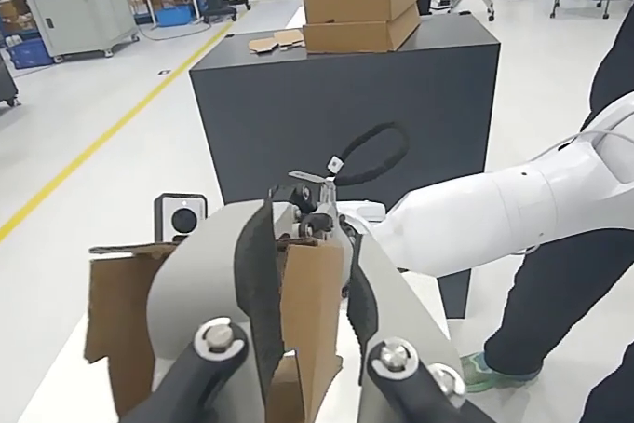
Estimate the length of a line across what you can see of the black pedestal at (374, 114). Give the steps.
Physical span ~ 71.0 cm
Edge pixels: (204, 131), (492, 103)
Span in the image = sqrt((492 - 204)**2 + (131 - 103)**2) = 289 px
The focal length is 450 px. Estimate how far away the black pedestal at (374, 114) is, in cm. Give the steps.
Depth = focal length * physical span / span in the image = 450 * 71.0 / 289 = 110.6 cm
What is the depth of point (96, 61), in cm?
495.7
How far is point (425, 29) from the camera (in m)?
1.13
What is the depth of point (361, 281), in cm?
11.4
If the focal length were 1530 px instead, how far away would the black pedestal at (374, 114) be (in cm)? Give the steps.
Depth = focal length * physical span / span in the image = 1530 * 71.0 / 289 = 375.9 cm
